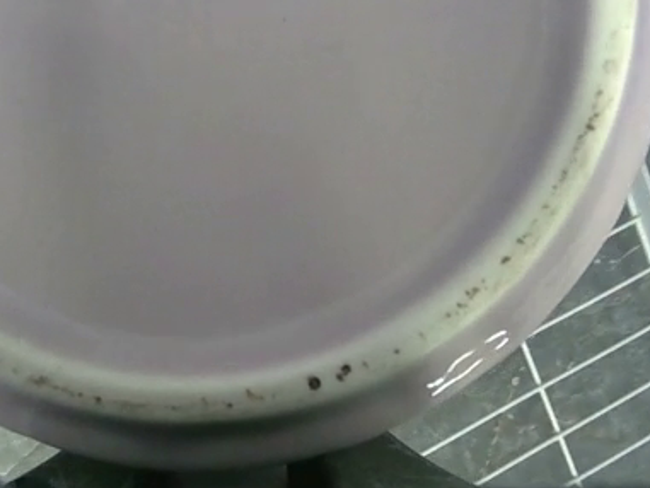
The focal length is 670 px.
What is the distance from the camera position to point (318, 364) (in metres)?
0.066

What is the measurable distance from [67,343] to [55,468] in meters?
0.024

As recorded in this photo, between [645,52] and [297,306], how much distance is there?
0.149 feet

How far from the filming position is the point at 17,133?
0.063 m

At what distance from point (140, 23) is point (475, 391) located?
1.090 feet

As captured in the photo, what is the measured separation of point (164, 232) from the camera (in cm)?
6.5

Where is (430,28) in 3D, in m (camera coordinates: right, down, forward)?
(0.011, -0.022, 0.071)

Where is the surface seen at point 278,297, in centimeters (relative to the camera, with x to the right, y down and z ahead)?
(-0.5, 0.5, 6.7)

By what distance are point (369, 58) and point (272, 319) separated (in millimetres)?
28

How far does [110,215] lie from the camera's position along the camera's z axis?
6.4 centimetres

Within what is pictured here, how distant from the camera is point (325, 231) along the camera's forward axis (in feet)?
0.225

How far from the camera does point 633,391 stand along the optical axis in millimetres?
403

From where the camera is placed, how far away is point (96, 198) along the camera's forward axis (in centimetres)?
6.4

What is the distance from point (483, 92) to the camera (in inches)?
2.83

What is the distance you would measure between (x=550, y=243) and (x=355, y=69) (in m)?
0.027

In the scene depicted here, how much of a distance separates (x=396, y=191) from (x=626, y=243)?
0.369 metres

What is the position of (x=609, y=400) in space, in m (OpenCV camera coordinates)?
(0.162, 0.090, 0.397)

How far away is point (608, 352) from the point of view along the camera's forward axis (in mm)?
396
